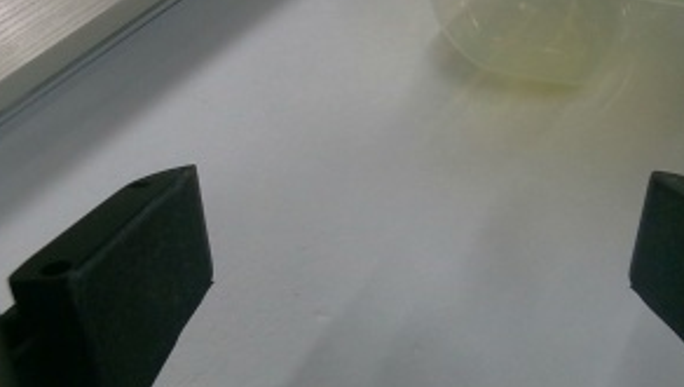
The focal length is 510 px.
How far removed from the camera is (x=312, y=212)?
0.533ft

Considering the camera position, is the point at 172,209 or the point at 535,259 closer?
the point at 172,209

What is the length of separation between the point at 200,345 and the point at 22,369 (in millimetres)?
76

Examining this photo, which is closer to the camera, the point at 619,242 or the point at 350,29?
the point at 619,242

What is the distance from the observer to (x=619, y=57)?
0.184 meters

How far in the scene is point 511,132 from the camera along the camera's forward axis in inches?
6.70

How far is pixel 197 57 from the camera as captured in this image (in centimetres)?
21.1

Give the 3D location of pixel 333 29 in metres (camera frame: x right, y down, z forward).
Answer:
(-0.003, -0.067, 0.211)

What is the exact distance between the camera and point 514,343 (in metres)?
0.131

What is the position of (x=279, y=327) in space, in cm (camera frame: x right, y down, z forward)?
(-1.7, 3.7, 14.2)

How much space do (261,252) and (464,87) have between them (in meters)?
0.094

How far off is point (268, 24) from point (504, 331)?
0.156 meters

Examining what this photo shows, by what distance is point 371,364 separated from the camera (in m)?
0.133

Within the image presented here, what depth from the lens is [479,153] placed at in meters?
0.167

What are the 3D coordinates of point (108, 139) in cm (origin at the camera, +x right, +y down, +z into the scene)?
(-8.3, -1.9, 19.0)

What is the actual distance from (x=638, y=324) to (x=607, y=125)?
71 mm

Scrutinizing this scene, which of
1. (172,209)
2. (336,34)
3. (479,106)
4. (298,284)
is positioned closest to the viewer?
(172,209)

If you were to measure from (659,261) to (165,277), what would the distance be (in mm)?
87

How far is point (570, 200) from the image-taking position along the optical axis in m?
0.153

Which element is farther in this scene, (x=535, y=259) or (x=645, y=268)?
(x=535, y=259)

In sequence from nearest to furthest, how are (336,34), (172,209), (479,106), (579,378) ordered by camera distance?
(172,209), (579,378), (479,106), (336,34)

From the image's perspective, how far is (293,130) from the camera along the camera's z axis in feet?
0.600
